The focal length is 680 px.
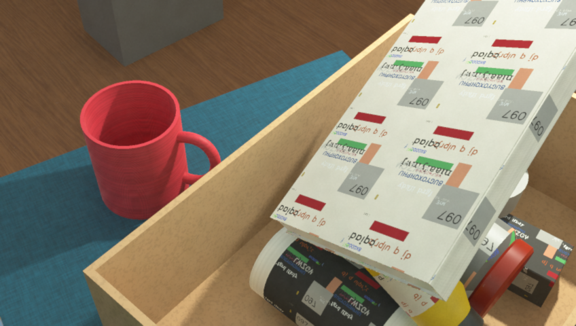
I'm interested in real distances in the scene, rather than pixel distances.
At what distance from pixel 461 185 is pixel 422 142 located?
53mm

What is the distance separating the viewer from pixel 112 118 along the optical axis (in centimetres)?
62.7

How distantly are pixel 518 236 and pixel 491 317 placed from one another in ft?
0.231

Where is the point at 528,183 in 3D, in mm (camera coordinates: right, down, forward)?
(231, 20, 656)

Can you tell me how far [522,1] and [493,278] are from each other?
0.199 m

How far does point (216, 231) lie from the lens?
0.550m

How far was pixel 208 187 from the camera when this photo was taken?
1.659 feet

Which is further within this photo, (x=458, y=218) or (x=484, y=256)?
(x=484, y=256)

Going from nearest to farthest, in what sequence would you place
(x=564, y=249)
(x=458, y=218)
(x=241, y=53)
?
(x=458, y=218)
(x=564, y=249)
(x=241, y=53)

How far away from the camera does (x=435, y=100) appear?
480 millimetres

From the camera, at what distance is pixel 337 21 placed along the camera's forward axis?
240.1cm

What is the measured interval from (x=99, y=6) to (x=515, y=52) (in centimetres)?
185.9

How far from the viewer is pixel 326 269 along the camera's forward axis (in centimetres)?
51.0

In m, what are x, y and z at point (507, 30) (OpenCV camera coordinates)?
(0.154, -0.093, 0.481)

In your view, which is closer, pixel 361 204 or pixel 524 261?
pixel 361 204

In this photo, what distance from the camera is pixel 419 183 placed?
1.442ft

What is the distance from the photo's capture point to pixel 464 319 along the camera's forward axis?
1.512 ft
